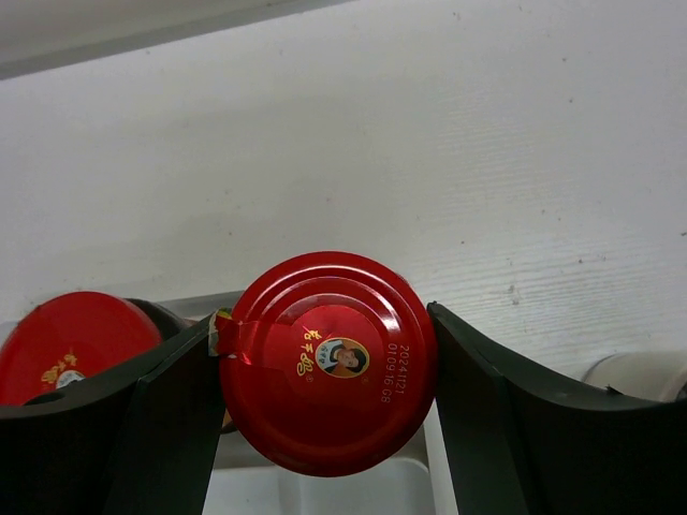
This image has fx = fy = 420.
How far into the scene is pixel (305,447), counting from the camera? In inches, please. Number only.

4.3

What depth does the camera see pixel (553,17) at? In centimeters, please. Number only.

29.6

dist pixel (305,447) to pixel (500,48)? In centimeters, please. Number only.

29.9

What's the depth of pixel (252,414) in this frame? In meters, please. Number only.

0.111

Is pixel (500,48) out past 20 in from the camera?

no

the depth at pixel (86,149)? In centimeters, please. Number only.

33.5

